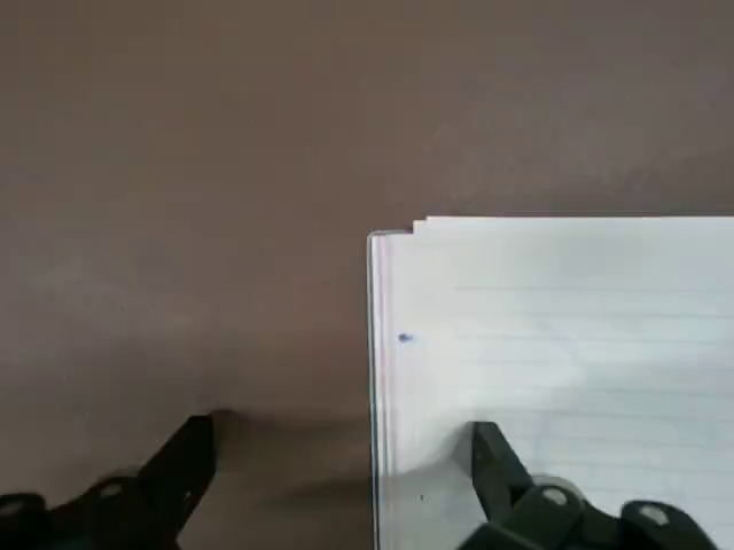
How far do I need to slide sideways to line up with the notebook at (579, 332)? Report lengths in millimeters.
76 millimeters right
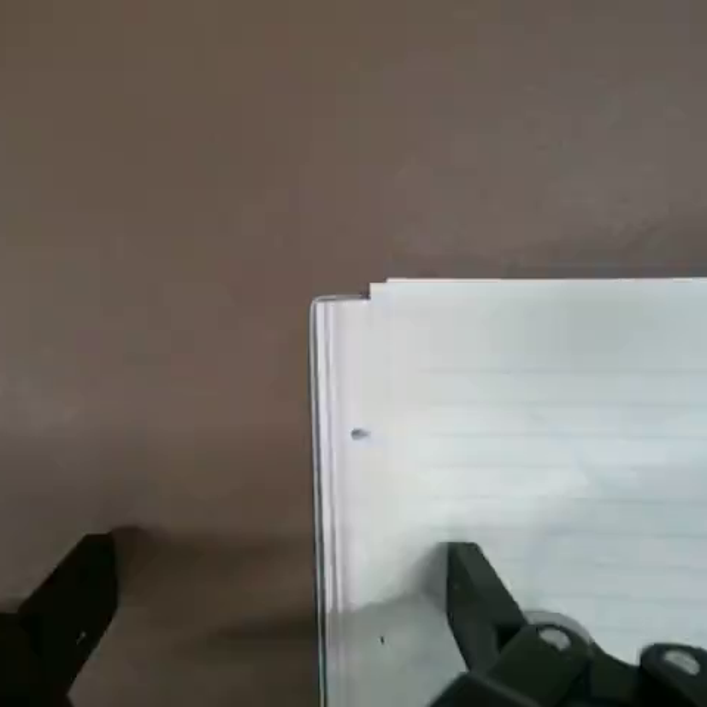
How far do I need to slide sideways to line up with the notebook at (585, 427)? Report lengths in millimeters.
76 millimeters right
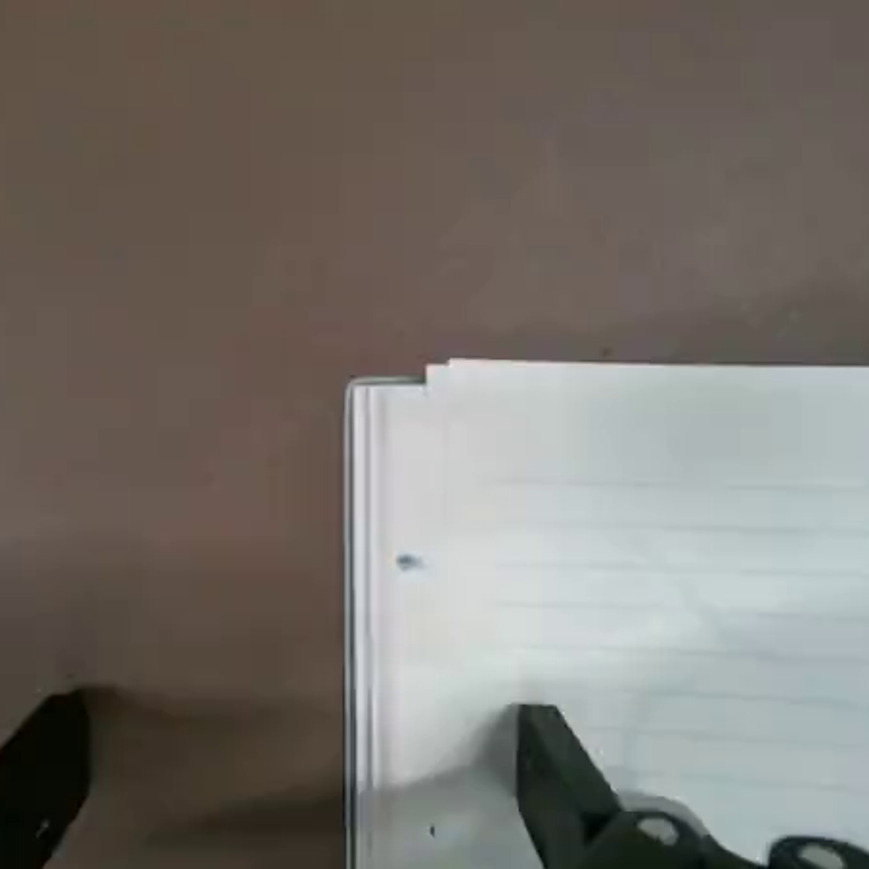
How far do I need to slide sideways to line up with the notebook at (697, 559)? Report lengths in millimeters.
76 millimeters right
